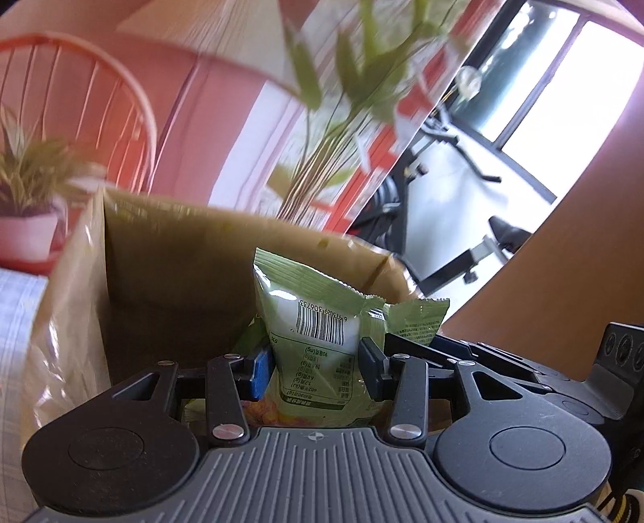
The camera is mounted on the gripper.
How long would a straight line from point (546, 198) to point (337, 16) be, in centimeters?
It comes to 111.7 centimeters.
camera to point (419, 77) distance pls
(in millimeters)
469 millimeters from the camera.
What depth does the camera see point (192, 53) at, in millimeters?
Maybe 268 millimeters.
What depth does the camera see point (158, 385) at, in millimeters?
76 millimeters or so.
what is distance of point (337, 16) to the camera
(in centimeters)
About 31.0 centimeters from the camera.
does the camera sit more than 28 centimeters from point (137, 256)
no
